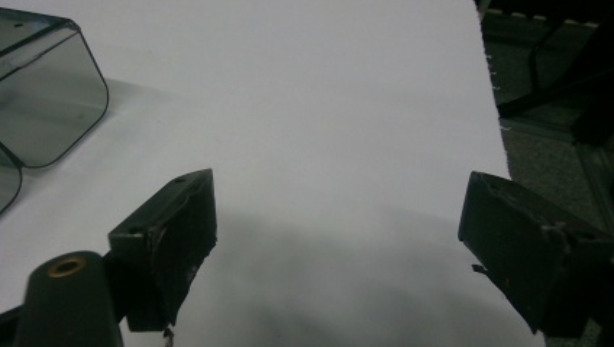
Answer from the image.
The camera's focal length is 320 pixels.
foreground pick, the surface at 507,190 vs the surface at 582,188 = The surface at 507,190
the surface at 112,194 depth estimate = 0.147 meters
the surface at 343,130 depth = 0.183 meters
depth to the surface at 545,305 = 0.066 meters
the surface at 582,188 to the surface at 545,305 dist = 1.379 meters
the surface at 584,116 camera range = 1.254 meters
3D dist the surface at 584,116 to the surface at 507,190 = 1.601 meters
